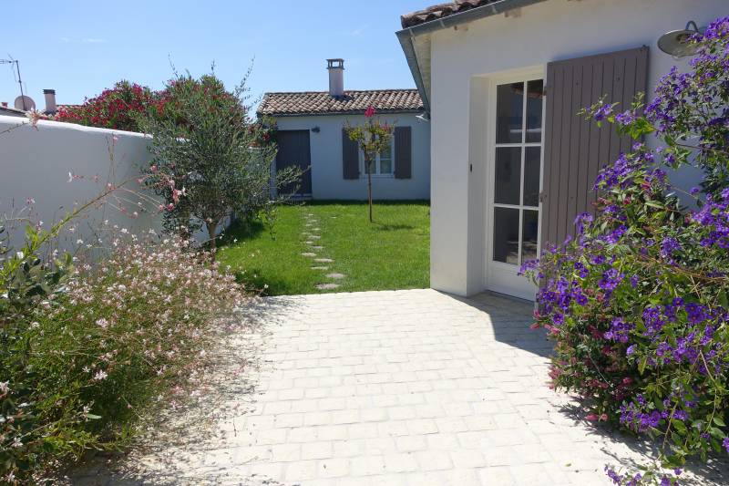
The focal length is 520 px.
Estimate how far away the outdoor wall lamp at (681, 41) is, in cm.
370.7
